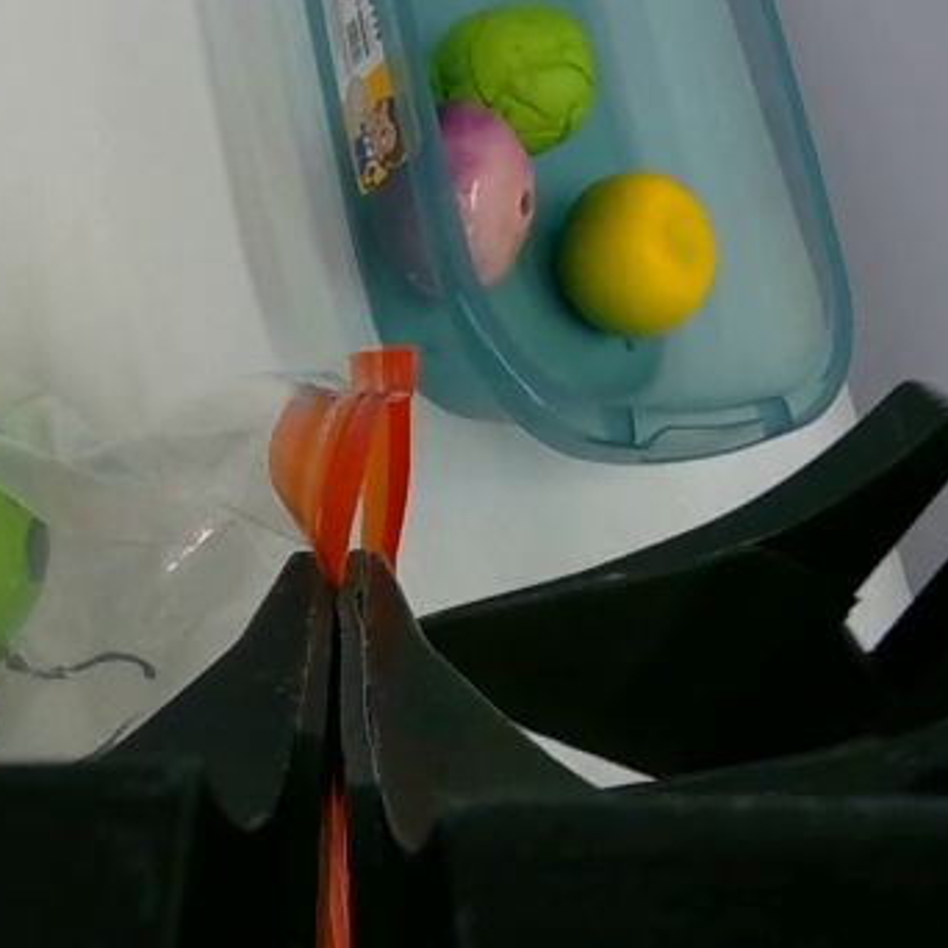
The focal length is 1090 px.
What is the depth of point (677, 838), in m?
0.03
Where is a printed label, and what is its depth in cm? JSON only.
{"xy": [350, 12], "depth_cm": 42.2}
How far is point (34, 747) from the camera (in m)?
0.32
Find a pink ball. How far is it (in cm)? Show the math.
Pixel: (492, 164)
Edge pixels: (477, 106), (511, 269)
Size in the image = √((511 − 477)² + (269 − 106)²) = 167 px
Actual size ≈ 6.4 cm
Distance from the camera = focal length × actual size ÷ size in the image = 1090 × 6.4 ÷ 167 = 41.8 cm
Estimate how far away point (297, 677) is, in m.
0.10
